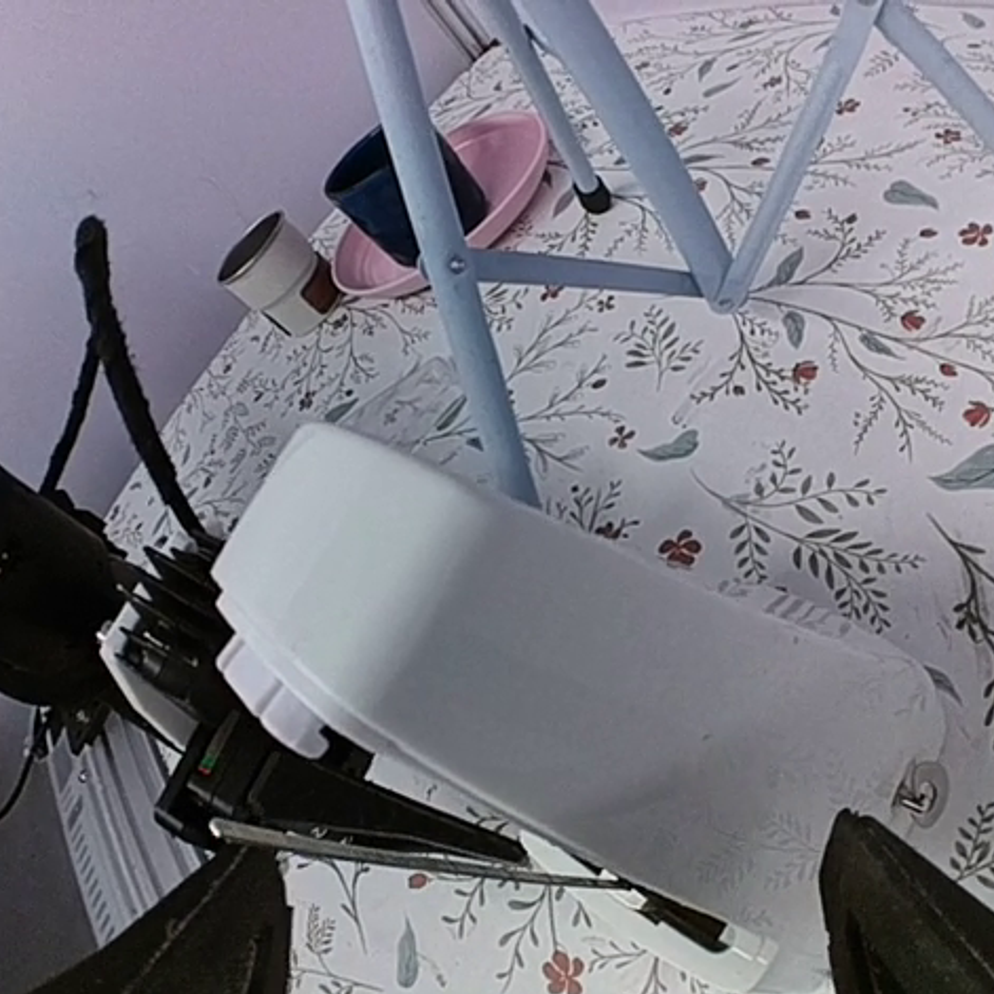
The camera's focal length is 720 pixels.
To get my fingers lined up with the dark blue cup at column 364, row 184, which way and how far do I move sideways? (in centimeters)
11.7 cm to the left, more or less.
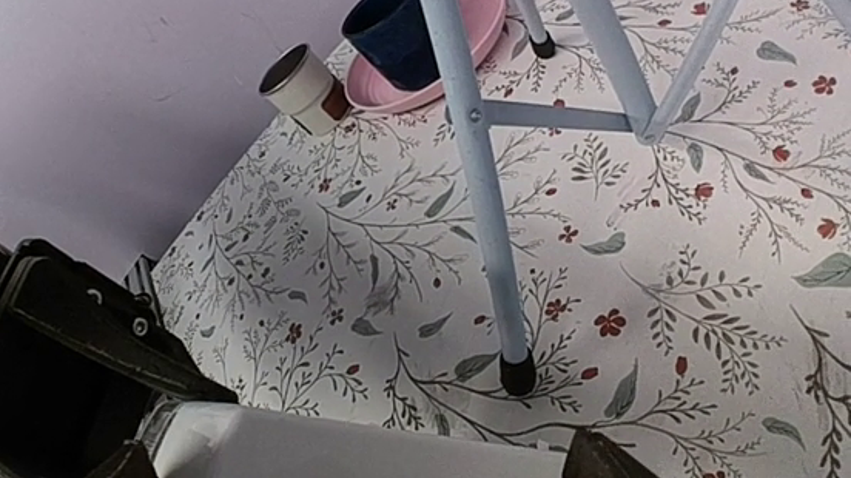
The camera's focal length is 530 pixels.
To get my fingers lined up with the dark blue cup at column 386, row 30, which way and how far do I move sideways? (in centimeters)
2.4 cm to the right, more or less.
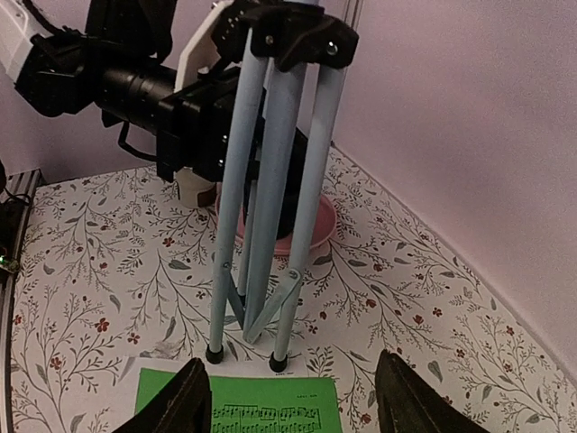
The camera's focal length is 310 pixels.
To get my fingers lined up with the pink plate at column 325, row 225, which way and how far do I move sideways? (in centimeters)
5.9 cm to the right, more or less.
